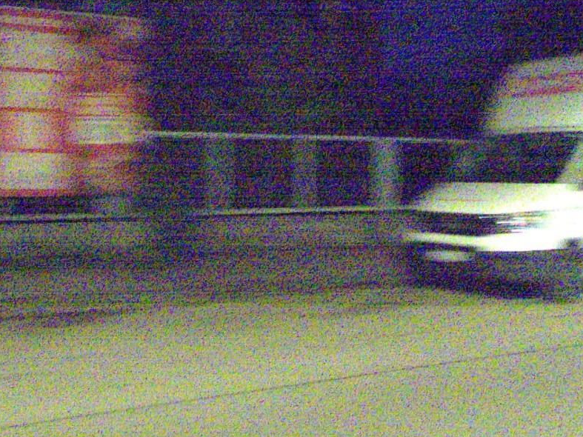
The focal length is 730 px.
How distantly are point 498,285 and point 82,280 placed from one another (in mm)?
5466

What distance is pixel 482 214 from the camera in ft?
31.4

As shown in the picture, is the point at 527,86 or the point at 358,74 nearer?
the point at 527,86

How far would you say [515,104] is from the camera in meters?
11.0

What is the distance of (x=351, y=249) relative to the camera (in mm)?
12428

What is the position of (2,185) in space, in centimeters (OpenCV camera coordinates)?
(-402, -43, 967)

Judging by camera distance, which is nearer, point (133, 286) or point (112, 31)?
point (133, 286)

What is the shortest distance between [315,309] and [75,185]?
4250 mm

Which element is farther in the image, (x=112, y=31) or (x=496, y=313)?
(x=112, y=31)

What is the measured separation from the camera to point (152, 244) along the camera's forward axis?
10049 mm

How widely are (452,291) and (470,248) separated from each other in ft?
1.84

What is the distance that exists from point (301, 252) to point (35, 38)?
5.12m

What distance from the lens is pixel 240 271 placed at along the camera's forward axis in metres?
9.79

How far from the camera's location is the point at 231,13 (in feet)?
62.6

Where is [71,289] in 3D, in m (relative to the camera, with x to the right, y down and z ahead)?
(-2.48, 0.78, 8.00)

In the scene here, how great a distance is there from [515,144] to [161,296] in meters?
6.23

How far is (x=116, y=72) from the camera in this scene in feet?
34.4

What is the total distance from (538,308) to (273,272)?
3.08 m

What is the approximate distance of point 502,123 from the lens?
11.0m

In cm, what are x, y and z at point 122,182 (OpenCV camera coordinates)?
(-254, -51, 1071)

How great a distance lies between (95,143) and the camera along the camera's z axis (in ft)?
34.2

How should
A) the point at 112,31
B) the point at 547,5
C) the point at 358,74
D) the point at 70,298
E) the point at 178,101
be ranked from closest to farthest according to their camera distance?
the point at 70,298, the point at 112,31, the point at 178,101, the point at 547,5, the point at 358,74

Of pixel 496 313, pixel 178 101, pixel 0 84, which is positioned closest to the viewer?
pixel 496 313
